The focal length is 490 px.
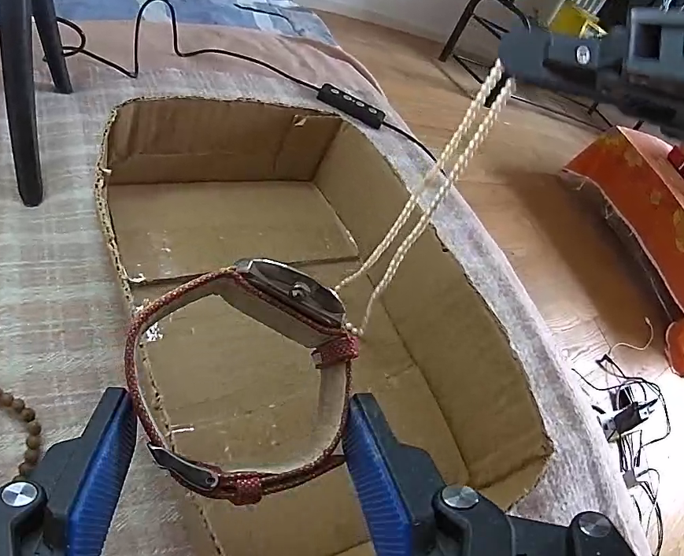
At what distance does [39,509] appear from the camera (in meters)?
0.061

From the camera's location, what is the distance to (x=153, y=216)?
273 millimetres

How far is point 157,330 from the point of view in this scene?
23.2 cm

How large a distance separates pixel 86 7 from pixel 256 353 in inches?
18.95

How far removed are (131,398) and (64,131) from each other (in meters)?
0.273

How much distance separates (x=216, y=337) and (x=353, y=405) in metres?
0.145

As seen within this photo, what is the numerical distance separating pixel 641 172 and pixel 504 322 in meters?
1.341

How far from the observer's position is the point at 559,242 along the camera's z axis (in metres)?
1.268

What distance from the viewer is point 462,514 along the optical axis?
73mm

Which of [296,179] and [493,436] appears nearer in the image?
[493,436]

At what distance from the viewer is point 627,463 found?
84.0 centimetres

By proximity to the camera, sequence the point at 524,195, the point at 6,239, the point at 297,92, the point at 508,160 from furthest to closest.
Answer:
the point at 508,160
the point at 524,195
the point at 297,92
the point at 6,239

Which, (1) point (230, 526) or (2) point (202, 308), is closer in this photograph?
(1) point (230, 526)

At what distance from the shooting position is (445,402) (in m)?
0.275

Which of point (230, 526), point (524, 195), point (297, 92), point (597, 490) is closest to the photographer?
point (230, 526)

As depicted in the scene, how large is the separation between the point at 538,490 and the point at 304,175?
277mm

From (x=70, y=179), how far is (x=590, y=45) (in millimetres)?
294

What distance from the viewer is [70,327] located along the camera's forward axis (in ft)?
0.697

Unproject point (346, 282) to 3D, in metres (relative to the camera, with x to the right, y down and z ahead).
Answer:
(0.003, 0.003, 0.304)

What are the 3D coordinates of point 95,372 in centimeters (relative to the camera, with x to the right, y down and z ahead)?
(-11.5, 4.6, 20.6)

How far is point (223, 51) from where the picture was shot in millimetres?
446

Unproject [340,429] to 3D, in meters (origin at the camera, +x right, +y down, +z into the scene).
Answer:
(0.001, 0.038, 0.120)

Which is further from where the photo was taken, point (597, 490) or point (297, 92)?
point (297, 92)
